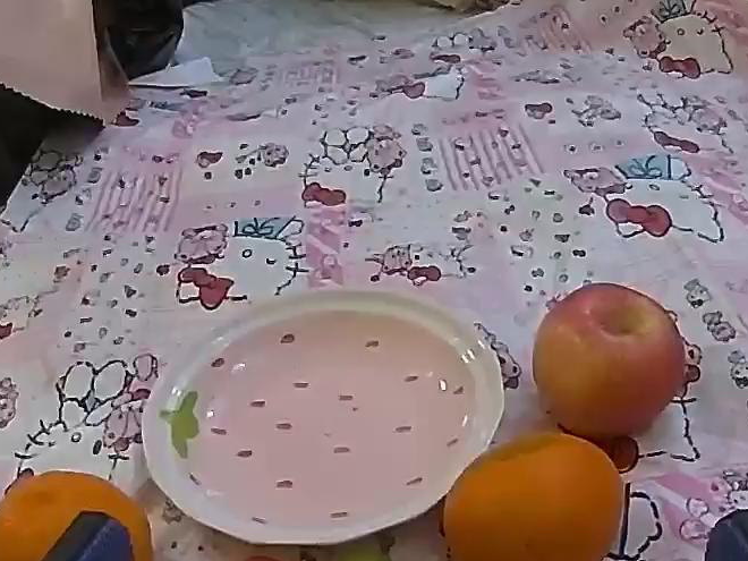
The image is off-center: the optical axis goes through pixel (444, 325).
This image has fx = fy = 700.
Q: What would the coordinates of the red apple be in the camera's reference frame (x right, y down, z forward), in cm?
A: (9.5, 1.3, 34.2)
